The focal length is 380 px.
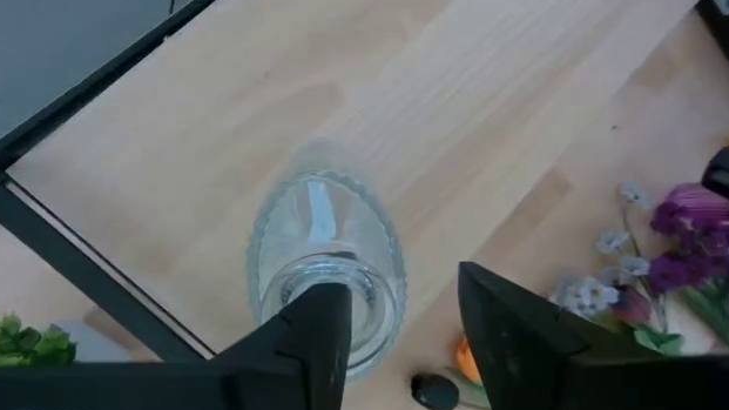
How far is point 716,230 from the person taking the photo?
16.46 inches

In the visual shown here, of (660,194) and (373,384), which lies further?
(660,194)

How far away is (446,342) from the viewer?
14.75 inches

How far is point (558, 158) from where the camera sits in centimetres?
23.5

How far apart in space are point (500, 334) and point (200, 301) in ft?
0.507

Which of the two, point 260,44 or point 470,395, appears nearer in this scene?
point 260,44

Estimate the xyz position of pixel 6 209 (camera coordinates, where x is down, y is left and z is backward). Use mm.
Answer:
(2, 142, -149)

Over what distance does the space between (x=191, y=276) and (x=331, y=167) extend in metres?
0.088

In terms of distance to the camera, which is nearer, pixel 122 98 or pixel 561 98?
pixel 122 98

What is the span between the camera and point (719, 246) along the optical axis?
0.417 m

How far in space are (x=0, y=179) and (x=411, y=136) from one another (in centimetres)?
19.3

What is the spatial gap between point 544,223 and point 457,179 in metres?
0.234

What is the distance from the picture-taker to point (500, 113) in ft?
0.740

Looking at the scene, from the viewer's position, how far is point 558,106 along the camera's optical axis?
23.6 cm

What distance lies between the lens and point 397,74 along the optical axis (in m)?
0.210

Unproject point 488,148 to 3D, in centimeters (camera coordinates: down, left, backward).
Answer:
(-3.3, -7.3, -22.4)

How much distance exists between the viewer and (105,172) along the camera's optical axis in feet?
0.577

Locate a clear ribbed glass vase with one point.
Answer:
[326,257]
